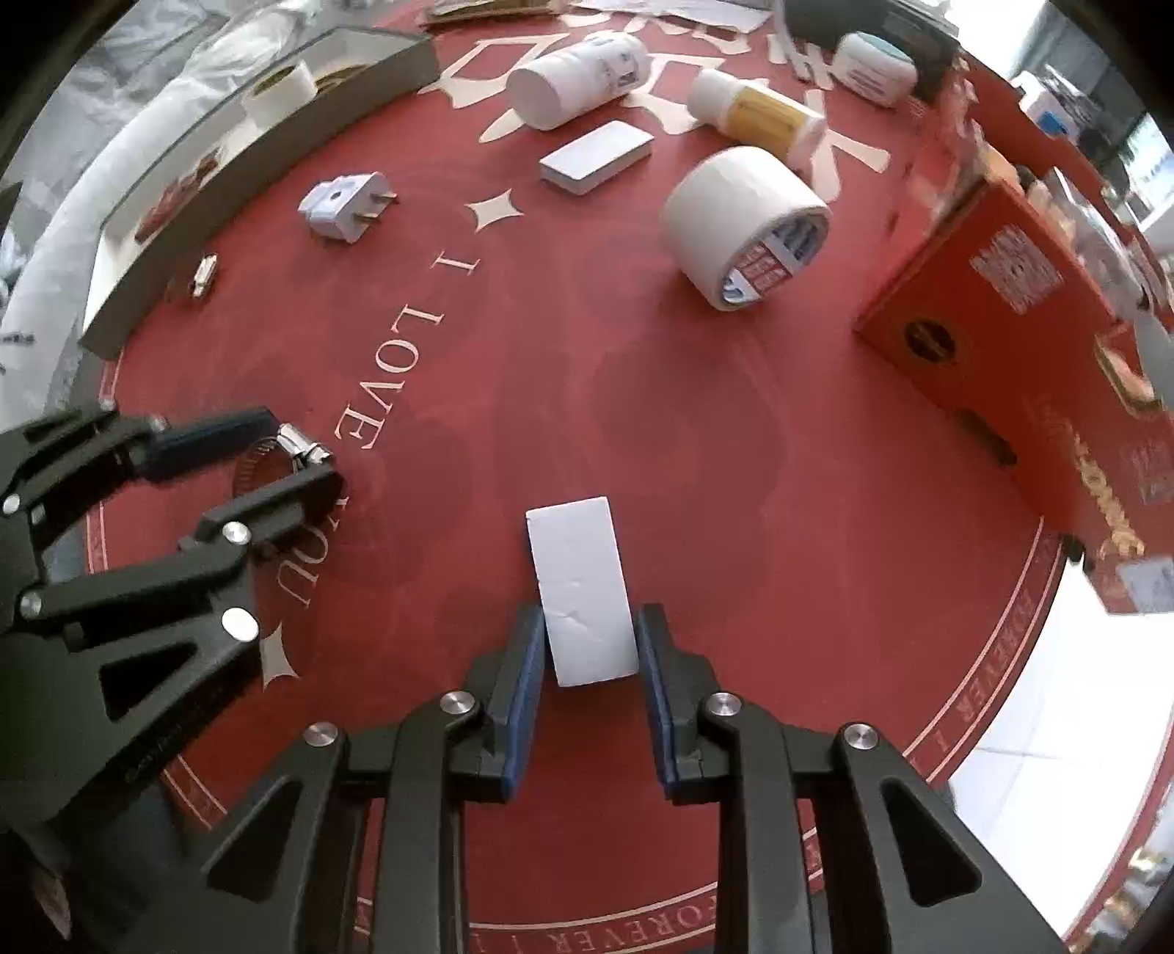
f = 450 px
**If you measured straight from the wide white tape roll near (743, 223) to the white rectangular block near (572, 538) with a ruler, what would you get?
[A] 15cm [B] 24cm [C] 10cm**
C

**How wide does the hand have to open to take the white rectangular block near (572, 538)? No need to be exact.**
2cm

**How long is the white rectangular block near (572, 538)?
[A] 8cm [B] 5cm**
B

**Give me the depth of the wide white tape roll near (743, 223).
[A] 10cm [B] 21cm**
A

